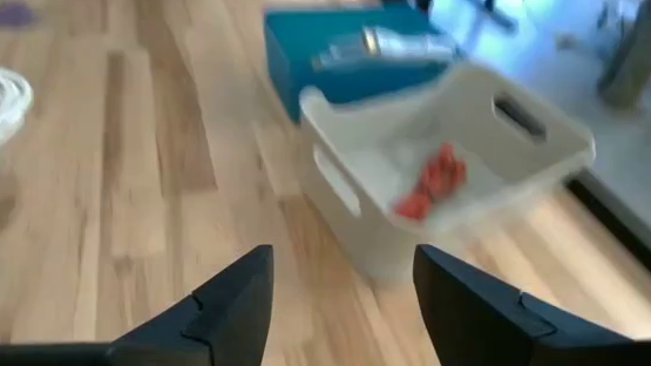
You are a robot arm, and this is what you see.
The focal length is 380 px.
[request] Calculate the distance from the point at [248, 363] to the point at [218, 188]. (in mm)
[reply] Just about 239 millimetres.
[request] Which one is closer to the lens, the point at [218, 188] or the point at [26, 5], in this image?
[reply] The closer one is the point at [218, 188].
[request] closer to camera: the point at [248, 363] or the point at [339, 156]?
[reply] The point at [248, 363].
